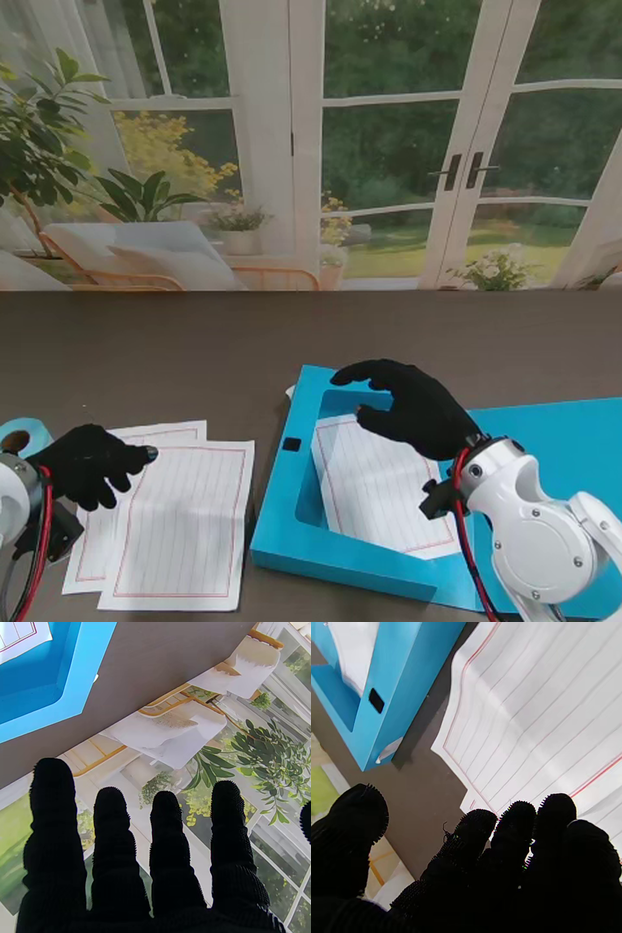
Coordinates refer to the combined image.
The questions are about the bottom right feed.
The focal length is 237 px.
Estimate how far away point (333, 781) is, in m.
0.629
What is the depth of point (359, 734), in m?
0.352
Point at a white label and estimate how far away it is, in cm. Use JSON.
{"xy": [388, 750], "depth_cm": 38.4}
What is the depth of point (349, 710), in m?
0.401
